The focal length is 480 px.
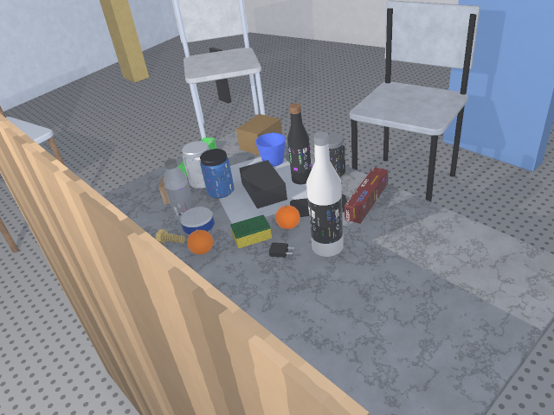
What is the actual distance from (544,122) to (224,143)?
1.618 meters

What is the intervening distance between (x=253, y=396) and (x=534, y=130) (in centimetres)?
229.9

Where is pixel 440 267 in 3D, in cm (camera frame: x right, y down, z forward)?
(36.4, 13.4, 105.0)

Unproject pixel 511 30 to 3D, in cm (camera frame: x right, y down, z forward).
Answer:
(109.2, -82.6, 218.2)

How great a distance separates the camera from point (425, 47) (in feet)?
7.213

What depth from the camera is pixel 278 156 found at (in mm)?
1450

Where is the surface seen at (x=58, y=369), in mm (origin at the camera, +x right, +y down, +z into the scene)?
(-790, 587, 1770)

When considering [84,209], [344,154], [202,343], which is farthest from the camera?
[344,154]

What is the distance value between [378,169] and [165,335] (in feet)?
2.643

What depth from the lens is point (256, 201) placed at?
1288mm

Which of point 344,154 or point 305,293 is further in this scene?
point 344,154

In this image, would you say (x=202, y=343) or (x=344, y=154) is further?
(x=344, y=154)

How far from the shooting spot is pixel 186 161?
4.470 feet

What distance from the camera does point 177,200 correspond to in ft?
4.140

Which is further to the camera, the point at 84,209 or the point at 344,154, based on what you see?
the point at 344,154

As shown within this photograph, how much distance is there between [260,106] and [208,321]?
249.6cm

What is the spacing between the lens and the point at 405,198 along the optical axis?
127.0cm

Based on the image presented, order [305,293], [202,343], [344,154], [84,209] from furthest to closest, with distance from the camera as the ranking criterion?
[344,154] → [305,293] → [84,209] → [202,343]

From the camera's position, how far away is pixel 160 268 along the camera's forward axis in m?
0.549

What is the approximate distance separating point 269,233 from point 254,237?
3.8cm

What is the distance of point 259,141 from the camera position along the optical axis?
147.7 centimetres

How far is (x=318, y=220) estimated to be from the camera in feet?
3.490

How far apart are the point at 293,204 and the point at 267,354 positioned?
0.873 metres
